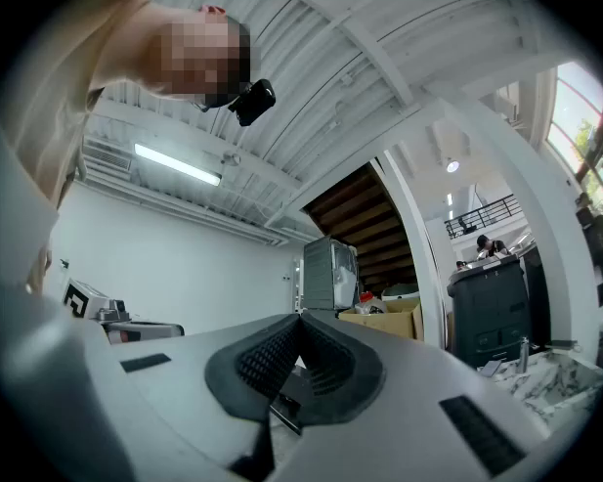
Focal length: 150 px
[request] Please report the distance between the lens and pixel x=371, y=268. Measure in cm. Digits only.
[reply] 274.3
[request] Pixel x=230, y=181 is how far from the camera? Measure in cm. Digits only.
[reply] 211.9
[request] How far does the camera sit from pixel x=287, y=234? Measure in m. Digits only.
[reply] 3.082
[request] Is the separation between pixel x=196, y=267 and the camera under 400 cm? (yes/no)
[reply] Yes.
